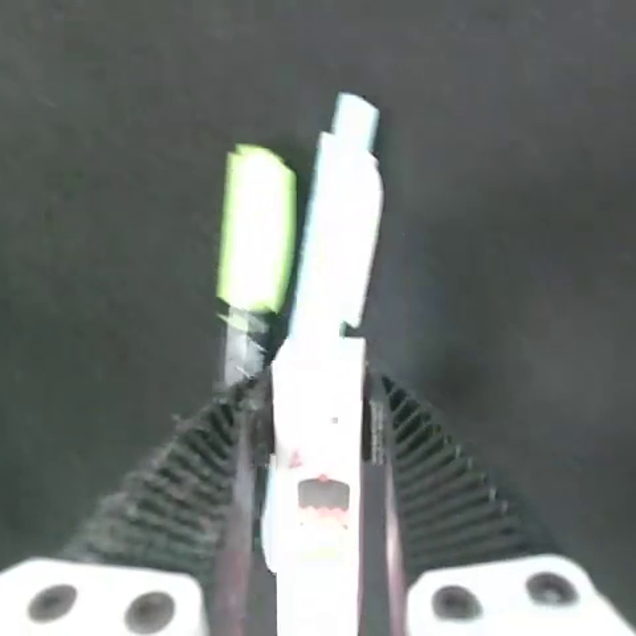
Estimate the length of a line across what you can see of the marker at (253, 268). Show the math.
True size ≈ 2.0 cm
Edges: (217, 265), (288, 271)
Size in pixels = sqrt((288 - 217)^2 + (271 - 265)^2) = 71 px
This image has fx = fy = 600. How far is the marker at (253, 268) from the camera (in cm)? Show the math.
Depth = focal length * true size / size in pixels = 600 * 2.0 / 71 = 16.9 cm
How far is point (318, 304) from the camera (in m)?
0.163
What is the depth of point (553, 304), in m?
0.170
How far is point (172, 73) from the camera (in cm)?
15.2
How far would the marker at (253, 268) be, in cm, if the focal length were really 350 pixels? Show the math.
Depth = focal length * true size / size in pixels = 350 * 2.0 / 71 = 9.9 cm
